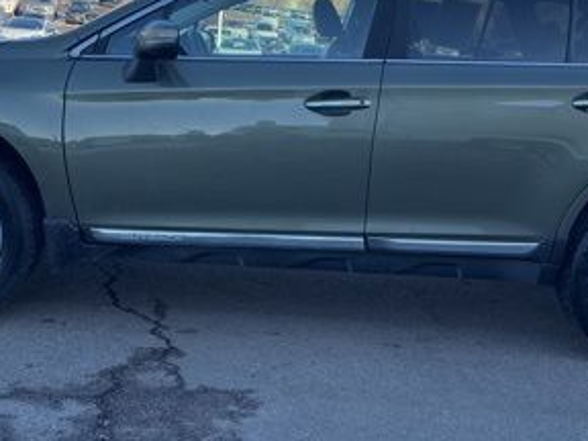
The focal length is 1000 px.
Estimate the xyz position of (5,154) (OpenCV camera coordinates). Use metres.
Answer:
(-1.33, -0.31, 4.59)

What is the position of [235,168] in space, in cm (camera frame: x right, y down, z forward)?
(-26, -23, 446)

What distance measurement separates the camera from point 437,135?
174 inches

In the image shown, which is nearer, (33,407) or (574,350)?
(33,407)

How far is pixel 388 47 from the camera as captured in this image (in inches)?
177

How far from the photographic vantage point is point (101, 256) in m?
4.70

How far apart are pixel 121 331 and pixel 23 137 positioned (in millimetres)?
1012

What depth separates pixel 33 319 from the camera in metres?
4.81

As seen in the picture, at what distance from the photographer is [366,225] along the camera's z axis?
4535 mm

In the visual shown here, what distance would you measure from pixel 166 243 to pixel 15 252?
2.25 ft

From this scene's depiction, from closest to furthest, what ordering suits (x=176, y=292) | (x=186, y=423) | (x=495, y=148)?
(x=186, y=423), (x=495, y=148), (x=176, y=292)

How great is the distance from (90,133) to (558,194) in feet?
6.97

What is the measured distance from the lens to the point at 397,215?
14.8 ft

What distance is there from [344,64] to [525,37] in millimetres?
859

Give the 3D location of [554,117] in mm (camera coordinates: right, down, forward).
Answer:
(1166, -462, 4427)

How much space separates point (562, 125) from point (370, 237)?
100 cm

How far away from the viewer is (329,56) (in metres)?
4.50

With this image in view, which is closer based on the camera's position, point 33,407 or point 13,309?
point 33,407

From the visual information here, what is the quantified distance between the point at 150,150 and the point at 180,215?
0.33 m

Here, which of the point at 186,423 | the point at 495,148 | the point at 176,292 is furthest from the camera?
the point at 176,292

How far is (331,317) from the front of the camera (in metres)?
5.13

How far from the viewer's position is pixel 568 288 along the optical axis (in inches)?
182

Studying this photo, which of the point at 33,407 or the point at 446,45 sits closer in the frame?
the point at 33,407
